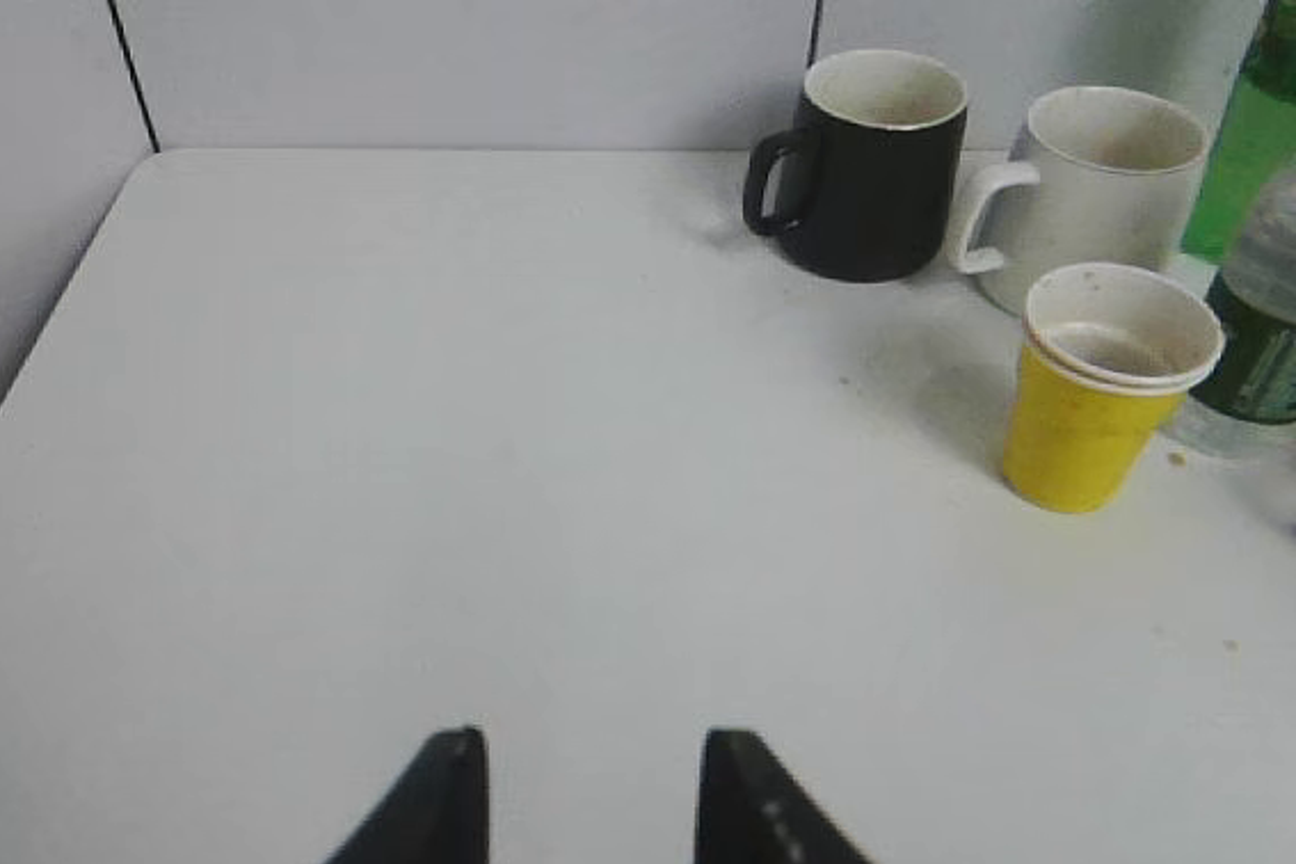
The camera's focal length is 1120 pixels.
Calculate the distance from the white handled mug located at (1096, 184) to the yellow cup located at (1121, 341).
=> Between the white handled mug located at (1096, 184) and the yellow cup located at (1121, 341), the distance is 3.4 in.
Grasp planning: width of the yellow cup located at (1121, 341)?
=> The physical width of the yellow cup located at (1121, 341) comes out to 2.4 in.
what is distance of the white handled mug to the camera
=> The image puts the white handled mug at a depth of 20.0 in.
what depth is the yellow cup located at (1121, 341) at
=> Along the camera's viewing axis, the yellow cup located at (1121, 341) is 18.6 in out.
